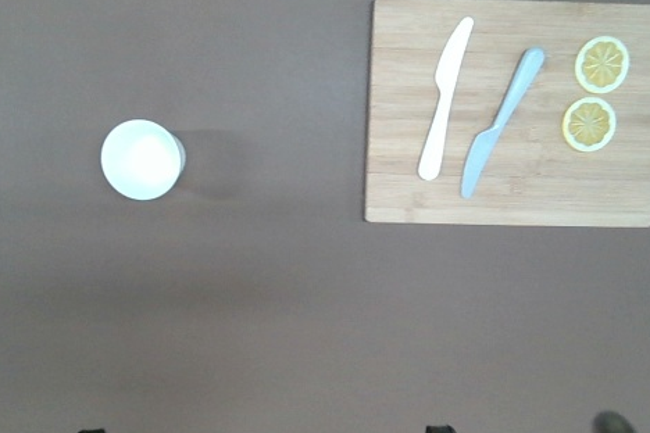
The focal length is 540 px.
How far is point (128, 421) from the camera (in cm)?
65.4
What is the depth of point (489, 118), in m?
0.58
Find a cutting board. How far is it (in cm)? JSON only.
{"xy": [538, 182], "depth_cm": 59.5}
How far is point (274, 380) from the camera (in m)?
0.65
